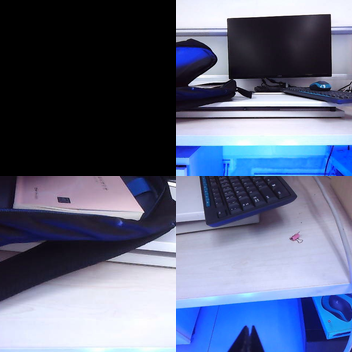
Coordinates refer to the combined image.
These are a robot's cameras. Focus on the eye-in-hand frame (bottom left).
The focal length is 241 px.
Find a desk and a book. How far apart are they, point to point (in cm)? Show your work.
Desk: at (118, 313), depth ≈ 31.5 cm
Book: at (73, 186), depth ≈ 33.7 cm
Offset across the image ≈ 18.6 cm
Depth offset = 33.7 − 31.5 = 2.2 cm
Total distance = √(offset across the image² + depth offset²) = √(18.6² + 2.2²) = 18.7 cm
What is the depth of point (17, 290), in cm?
28.7
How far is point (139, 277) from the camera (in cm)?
38.6
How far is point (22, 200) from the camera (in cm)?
28.3
